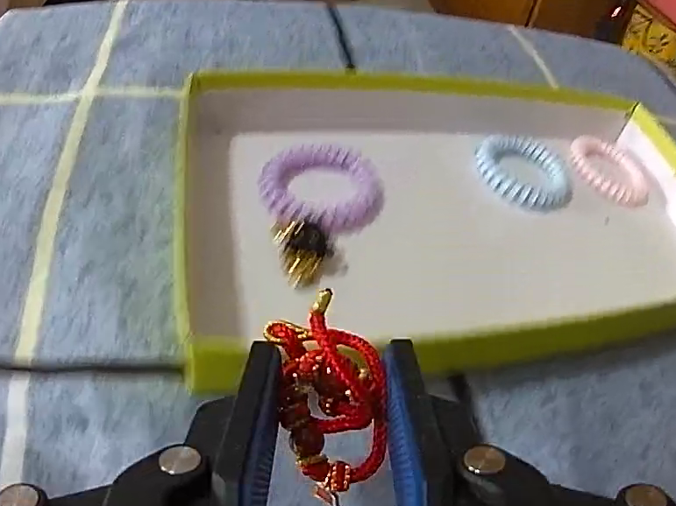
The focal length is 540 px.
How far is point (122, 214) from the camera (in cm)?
21.7
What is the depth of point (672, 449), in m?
0.174
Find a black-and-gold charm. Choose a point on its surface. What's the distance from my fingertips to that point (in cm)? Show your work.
Where the fingertips would meet: at (327, 358), depth: about 13.1 cm
Black-and-gold charm: at (307, 247), depth: about 20.6 cm
Ahead = object depth - fingertip depth = 20.6 - 13.1 = 7.5 cm
Right of the fingertips: about -0.8 cm
Down from the fingertips: about -2.4 cm
Distance = sqrt(ahead^2 + right^2 + down^2) = sqrt(7.5^2 + (-0.8)^2 + (-2.4)^2) = 7.9 cm
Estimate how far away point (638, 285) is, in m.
0.233
